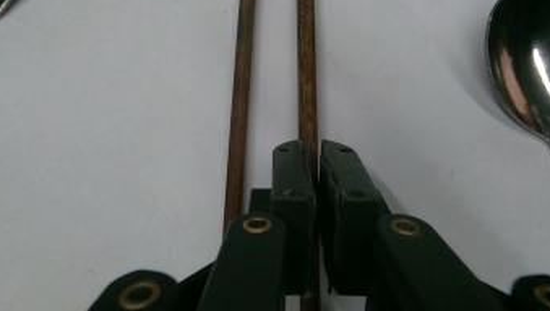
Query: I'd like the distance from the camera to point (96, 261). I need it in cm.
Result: I'd estimate 11.0 centimetres.
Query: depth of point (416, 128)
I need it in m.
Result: Close to 0.118 metres.
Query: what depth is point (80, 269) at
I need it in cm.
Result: Close to 10.9 centimetres.
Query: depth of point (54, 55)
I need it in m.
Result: It's roughly 0.137 metres from the lens.
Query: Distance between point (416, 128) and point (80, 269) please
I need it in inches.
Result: It comes to 4.6 inches.
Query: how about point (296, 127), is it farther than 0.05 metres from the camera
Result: yes
